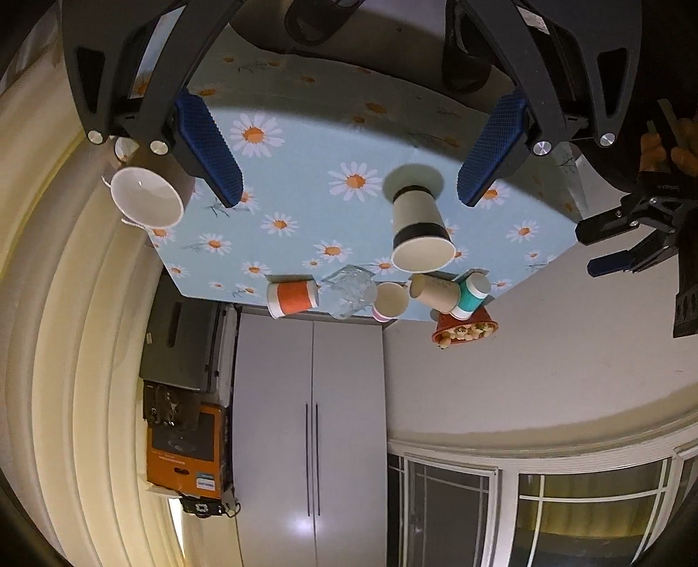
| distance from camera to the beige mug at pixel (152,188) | 25.6 cm |
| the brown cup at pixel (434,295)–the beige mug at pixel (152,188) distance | 49.7 cm |
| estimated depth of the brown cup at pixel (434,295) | 49.4 cm |
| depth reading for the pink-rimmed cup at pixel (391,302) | 53.1 cm |
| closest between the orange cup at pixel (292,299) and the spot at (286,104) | The spot at (286,104) |
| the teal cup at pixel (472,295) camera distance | 49.6 cm |
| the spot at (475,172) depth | 9.0 cm |
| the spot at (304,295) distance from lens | 49.9 cm |
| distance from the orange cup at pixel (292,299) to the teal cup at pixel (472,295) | 35.1 cm |
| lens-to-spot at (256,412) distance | 141.4 cm |
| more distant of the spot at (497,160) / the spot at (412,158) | The spot at (412,158) |
